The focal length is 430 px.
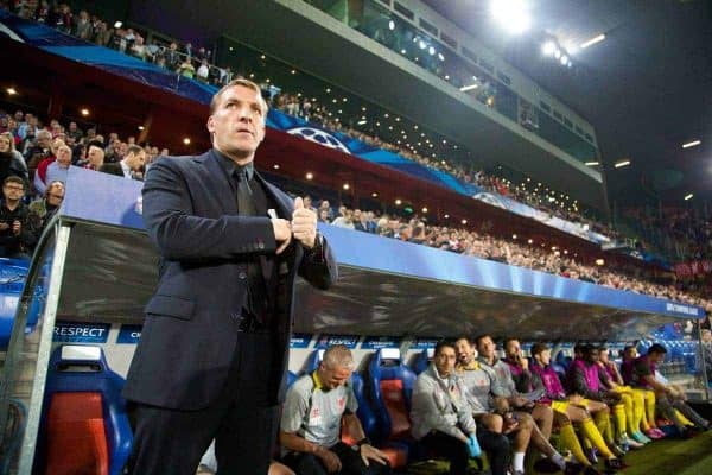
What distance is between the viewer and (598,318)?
23.2 feet

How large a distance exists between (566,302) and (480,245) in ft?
16.6

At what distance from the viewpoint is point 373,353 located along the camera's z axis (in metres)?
4.79

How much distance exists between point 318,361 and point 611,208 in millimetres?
31505

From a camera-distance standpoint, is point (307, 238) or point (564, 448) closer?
point (307, 238)

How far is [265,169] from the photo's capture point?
44.8 feet

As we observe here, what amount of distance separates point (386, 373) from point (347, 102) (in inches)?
550

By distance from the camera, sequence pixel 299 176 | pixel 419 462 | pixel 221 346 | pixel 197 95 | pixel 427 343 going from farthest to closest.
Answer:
1. pixel 299 176
2. pixel 197 95
3. pixel 427 343
4. pixel 419 462
5. pixel 221 346

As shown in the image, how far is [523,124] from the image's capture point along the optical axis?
843 inches

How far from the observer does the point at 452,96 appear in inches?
707

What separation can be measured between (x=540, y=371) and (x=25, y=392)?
212 inches

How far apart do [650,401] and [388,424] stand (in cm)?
495

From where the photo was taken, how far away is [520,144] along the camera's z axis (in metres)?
21.5

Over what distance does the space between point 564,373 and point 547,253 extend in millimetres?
16898

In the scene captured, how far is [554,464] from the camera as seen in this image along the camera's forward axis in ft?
14.0

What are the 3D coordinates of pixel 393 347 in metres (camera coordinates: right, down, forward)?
(0.44, 1.28, 5.05)

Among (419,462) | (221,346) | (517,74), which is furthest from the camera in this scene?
(517,74)

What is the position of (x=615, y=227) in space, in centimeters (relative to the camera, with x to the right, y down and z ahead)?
(1726, -67, 2884)

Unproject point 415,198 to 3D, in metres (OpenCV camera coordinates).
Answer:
(2.37, -1.52, 17.11)

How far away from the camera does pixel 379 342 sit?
4.93 metres

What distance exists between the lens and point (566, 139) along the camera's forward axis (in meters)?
24.6

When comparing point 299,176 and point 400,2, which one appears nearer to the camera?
point 299,176

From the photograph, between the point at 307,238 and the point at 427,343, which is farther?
the point at 427,343
